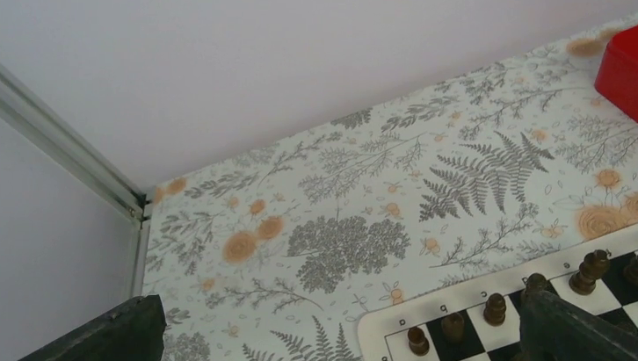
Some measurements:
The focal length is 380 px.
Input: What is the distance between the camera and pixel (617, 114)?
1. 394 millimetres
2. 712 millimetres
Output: 1
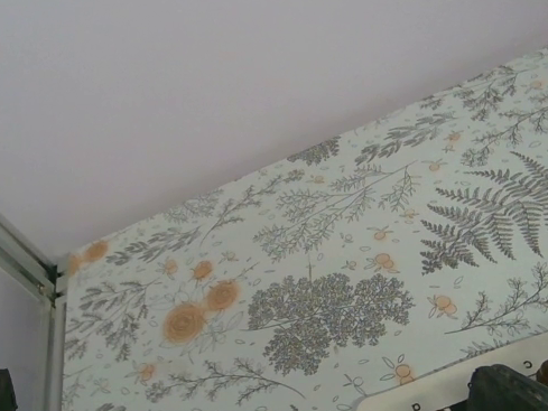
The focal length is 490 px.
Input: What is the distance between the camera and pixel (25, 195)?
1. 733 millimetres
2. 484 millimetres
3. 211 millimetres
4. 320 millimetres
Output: 2
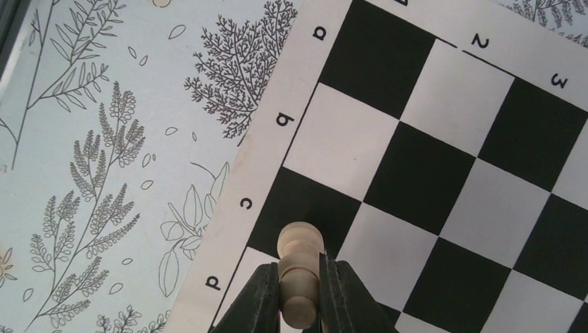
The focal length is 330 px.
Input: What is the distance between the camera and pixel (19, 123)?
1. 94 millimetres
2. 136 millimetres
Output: 2
